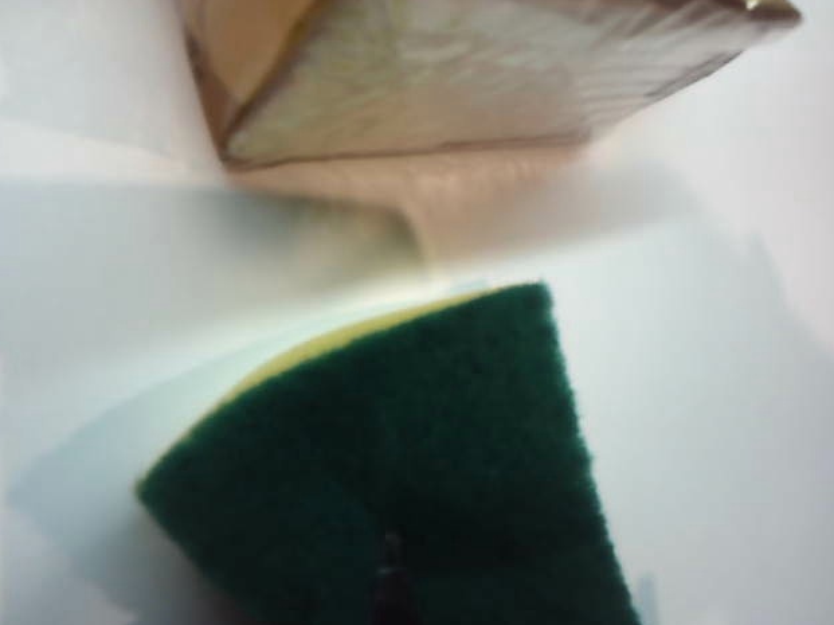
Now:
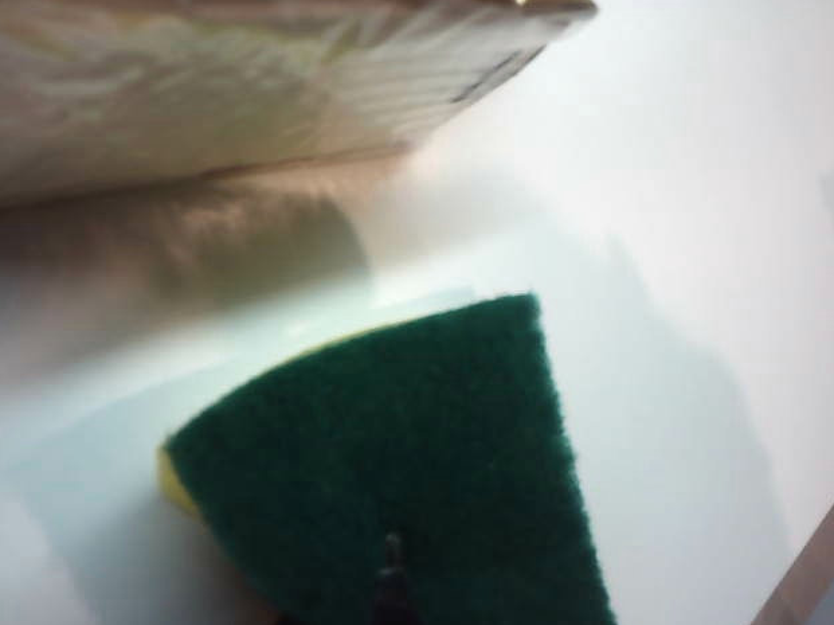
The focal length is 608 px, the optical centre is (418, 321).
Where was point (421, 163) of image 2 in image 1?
[596, 153]
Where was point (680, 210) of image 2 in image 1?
[814, 220]
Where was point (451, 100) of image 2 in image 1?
[648, 94]
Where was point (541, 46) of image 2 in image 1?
[741, 50]
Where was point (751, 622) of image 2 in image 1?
out of view
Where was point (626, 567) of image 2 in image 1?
[753, 549]
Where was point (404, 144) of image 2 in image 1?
[589, 134]
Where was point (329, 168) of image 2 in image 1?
[525, 150]
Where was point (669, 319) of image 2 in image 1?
[801, 322]
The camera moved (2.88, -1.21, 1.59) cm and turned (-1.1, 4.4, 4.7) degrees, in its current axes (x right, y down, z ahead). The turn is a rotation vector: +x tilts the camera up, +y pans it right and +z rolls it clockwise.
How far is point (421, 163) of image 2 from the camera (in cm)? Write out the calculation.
Same point in image 1: (596, 153)
Lens distortion: small
With the camera's turn undone = (596, 153) rotated by (1.1, -4.4, -4.7) degrees = (533, 132)
Disparity in x = 533 - 421 = 112 px
Pixels from centre = 533 - 418 = 115 px
Depth = (focal length * move right - pixels from centre * move ahead) / disparity = (608 * 2.88 - 115 * 1.59) / 112 = (1751.04 - 182.85) / 112 = 1568.19 / 112 = 14.0 cm
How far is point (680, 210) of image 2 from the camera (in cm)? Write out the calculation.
Same point in image 1: (814, 220)
Lens distortion: small
With the camera's turn undone = (814, 220) rotated by (1.1, -4.4, -4.7) degrees = (742, 184)
Disparity in x = 742 - 680 = 62 px
Pixels from centre = 742 - 418 = 324 px
Depth = (focal length * move right - pixels from centre * move ahead) / disparity = (608 * 2.88 - 324 * 1.59) / 62 = (1751.04 - 515.16) / 62 = 1235.88 / 62 = 19.9 cm
